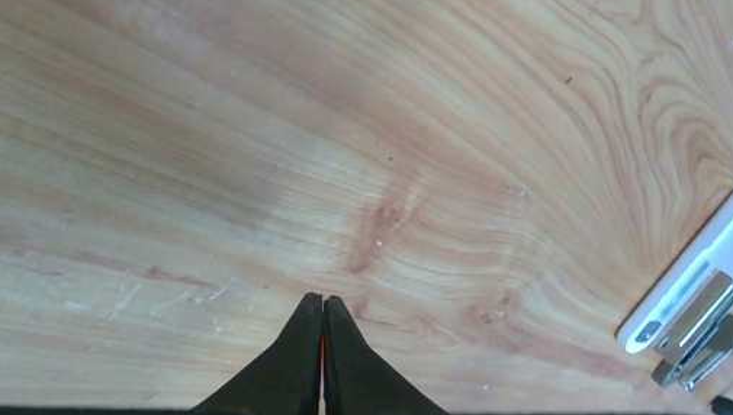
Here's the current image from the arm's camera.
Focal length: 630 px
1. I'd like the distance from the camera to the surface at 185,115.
Approximately 5.2 inches
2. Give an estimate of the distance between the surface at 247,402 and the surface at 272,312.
Approximately 4.1 inches
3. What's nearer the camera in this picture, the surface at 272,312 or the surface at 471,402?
The surface at 272,312
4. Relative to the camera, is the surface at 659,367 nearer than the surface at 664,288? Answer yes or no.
No
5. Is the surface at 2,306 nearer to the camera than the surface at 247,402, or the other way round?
The surface at 247,402
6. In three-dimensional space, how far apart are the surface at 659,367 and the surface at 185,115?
Approximately 15.5 inches
